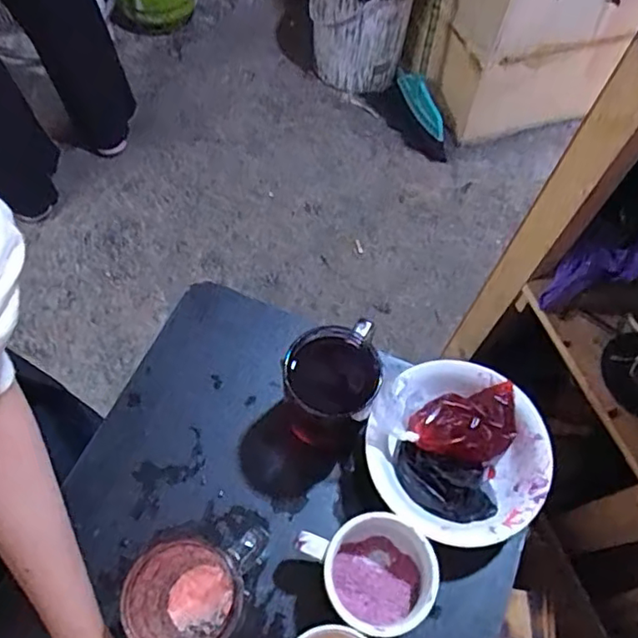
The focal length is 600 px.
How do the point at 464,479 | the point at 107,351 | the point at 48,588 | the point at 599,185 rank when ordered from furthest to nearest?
the point at 107,351 → the point at 599,185 → the point at 464,479 → the point at 48,588

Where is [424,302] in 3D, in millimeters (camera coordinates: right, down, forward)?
(247, -40, 1414)

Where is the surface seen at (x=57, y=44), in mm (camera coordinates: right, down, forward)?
(-593, -625, 1365)

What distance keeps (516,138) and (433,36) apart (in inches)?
16.19

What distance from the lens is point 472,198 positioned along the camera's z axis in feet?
5.059

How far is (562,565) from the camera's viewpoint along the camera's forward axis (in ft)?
2.347

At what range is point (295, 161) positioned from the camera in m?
1.562

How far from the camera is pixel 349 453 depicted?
0.567m

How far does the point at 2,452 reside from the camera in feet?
1.272

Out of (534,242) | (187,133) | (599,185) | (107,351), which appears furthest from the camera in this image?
(187,133)

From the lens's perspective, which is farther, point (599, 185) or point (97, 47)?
point (97, 47)

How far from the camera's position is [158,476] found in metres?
0.548

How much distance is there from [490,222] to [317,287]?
1.507 feet

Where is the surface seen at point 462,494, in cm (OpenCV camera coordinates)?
(12.1, 14.7, 50.6)

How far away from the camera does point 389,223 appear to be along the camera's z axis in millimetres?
1495

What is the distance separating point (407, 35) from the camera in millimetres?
1525

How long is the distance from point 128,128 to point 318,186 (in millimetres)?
507

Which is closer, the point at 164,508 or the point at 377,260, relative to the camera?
the point at 164,508

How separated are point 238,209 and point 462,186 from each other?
0.578 m

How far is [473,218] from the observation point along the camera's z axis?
149.7cm

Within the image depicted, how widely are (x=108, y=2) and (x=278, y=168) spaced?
672 millimetres

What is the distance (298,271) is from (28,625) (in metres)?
1.028

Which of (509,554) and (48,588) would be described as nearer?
(48,588)
